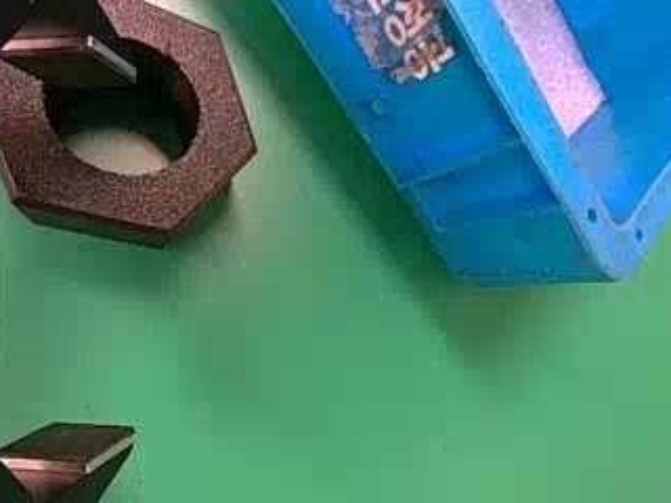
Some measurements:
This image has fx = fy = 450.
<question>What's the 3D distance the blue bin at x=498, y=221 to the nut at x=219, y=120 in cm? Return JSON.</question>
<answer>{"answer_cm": 13.7}</answer>
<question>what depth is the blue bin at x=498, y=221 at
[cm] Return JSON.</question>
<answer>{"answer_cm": 22.0}</answer>
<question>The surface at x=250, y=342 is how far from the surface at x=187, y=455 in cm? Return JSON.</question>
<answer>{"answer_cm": 5.7}</answer>
